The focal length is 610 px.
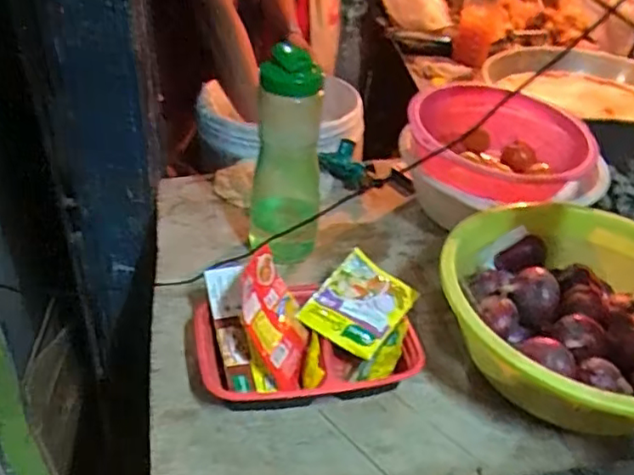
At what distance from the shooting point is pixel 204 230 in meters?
0.83

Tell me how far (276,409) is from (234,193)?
381 millimetres

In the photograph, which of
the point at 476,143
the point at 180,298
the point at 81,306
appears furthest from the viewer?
the point at 81,306

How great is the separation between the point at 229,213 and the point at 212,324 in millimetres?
275

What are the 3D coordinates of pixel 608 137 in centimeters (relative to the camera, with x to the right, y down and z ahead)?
(49.1, -16.9, 103.8)

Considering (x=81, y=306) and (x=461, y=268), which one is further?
(x=81, y=306)

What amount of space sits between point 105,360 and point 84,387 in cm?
9.4

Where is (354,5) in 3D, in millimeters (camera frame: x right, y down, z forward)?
(127, -783, 2058)

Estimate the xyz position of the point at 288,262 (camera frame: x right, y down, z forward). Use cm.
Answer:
(-3.6, 3.2, 77.1)

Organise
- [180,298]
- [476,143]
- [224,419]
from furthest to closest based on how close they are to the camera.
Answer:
[476,143], [180,298], [224,419]

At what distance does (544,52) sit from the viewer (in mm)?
1523

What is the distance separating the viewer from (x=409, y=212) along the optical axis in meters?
0.88

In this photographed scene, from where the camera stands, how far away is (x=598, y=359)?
1.826 feet

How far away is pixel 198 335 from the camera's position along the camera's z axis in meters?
0.62

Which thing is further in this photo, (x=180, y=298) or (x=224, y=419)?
(x=180, y=298)

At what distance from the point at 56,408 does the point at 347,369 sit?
0.82m

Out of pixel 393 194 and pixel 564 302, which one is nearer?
pixel 564 302

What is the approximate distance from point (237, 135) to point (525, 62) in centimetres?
85.8

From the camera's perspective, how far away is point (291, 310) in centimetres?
63.7

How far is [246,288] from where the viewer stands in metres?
0.59

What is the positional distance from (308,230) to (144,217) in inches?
10.73

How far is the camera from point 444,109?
931 millimetres

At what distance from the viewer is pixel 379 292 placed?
2.162 feet
